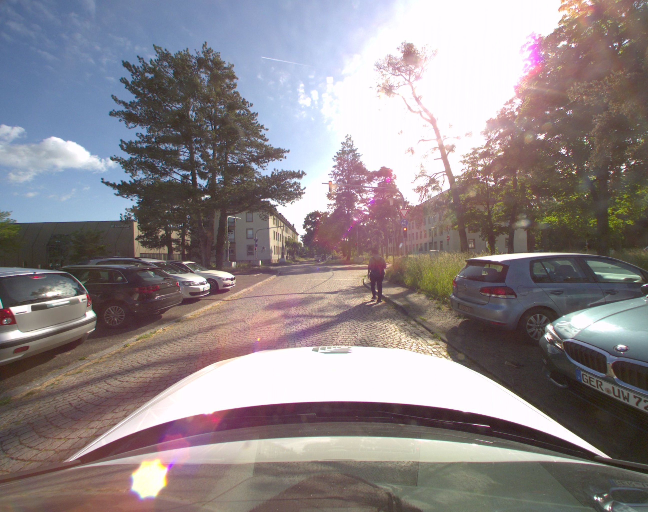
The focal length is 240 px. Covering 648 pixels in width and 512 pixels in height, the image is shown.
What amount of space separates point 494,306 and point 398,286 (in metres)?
6.48

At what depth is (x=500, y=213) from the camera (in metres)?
28.8

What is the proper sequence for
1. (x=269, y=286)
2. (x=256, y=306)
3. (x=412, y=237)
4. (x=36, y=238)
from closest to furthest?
(x=256, y=306) → (x=269, y=286) → (x=36, y=238) → (x=412, y=237)

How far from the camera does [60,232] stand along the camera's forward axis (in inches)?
1993

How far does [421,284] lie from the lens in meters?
9.04

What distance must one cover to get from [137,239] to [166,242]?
8.36 m

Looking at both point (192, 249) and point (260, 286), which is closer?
point (260, 286)

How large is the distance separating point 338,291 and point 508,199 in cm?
1886

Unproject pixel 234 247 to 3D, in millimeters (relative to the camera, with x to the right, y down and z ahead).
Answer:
(-19929, -1446, 51555)

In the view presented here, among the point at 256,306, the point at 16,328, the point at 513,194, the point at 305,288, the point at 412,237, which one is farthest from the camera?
the point at 412,237

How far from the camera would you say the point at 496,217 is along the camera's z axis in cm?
2692

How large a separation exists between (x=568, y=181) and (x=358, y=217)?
30588 mm

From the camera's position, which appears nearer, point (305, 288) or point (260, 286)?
point (305, 288)

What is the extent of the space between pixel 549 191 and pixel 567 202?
131cm

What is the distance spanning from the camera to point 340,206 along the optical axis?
44375 mm

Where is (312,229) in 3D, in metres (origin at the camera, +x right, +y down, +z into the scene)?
(-4.26, -6.52, 64.66)

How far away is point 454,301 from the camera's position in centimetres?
508

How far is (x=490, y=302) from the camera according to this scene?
417 centimetres

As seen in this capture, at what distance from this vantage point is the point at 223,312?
7084 mm

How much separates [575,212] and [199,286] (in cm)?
2573

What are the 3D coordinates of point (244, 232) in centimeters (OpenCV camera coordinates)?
(-1788, -454, 5164)

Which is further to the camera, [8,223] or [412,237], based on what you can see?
[412,237]

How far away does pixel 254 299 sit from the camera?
356 inches
